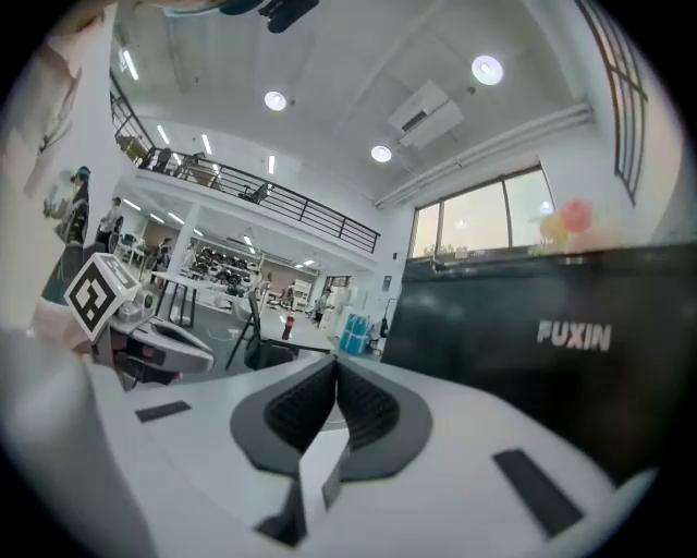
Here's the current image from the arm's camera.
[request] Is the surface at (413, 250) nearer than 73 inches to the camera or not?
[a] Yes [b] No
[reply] [b] No
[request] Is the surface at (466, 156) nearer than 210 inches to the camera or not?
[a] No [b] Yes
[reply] [b] Yes
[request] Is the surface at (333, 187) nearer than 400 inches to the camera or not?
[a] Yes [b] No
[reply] [a] Yes
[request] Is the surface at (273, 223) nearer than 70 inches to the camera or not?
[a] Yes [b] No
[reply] [b] No
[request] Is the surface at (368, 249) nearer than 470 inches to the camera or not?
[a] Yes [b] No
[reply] [a] Yes
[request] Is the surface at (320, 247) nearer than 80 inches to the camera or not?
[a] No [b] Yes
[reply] [a] No
